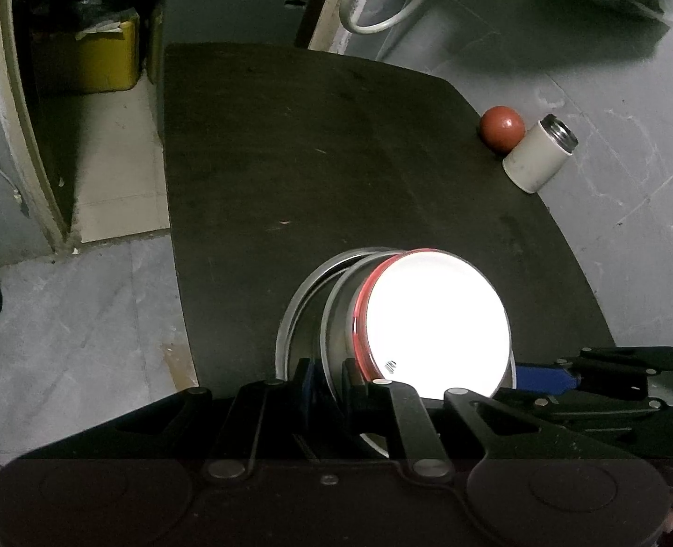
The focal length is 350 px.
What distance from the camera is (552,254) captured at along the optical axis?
383mm

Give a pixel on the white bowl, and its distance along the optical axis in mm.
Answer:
[437,321], 168 mm

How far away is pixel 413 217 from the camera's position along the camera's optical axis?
0.31 meters

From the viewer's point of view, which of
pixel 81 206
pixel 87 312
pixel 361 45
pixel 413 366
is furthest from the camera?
pixel 81 206

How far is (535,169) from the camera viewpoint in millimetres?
398

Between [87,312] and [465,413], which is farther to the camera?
[87,312]

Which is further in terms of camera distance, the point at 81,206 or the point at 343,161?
the point at 81,206

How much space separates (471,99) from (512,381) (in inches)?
20.31

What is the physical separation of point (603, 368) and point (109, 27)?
165.1 cm

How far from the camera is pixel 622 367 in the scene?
14.9cm

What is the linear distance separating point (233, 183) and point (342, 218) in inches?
3.57

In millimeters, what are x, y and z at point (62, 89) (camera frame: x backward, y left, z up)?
(-1037, 1222, 841)

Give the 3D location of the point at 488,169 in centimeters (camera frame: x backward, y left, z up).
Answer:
(-41.9, -20.2, 13.9)

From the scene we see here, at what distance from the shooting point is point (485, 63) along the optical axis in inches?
18.59

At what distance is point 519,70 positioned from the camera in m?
0.42

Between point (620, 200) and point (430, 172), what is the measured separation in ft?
0.88

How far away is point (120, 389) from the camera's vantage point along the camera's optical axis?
2.434 feet

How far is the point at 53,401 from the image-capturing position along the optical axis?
647 mm
